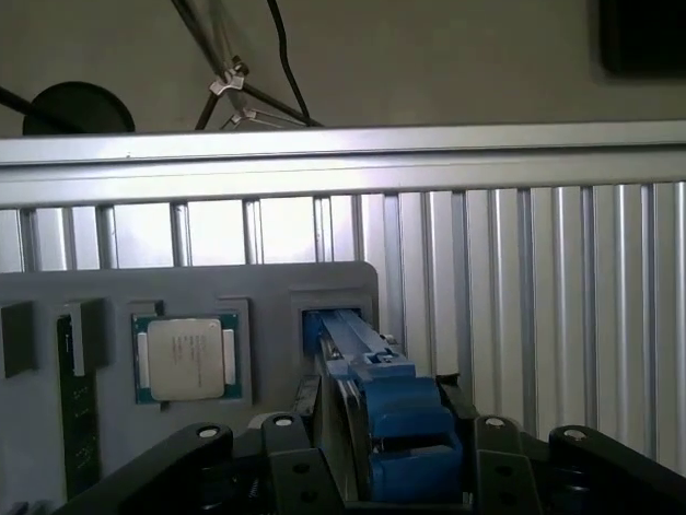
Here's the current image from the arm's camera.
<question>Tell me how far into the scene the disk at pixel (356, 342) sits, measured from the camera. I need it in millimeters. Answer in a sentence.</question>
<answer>The camera is separated from the disk at pixel (356, 342) by 173 mm.</answer>
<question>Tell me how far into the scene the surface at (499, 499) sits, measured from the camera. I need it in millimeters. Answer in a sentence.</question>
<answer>The surface at (499, 499) sits 79 mm from the camera.</answer>
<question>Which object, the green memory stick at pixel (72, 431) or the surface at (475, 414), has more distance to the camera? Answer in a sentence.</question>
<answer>Between the green memory stick at pixel (72, 431) and the surface at (475, 414), the greater distance from the camera belongs to the green memory stick at pixel (72, 431).</answer>
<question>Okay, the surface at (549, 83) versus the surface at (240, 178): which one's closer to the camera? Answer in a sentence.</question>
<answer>In the depth comparison of the surface at (549, 83) and the surface at (240, 178), the closer one is the surface at (240, 178).</answer>
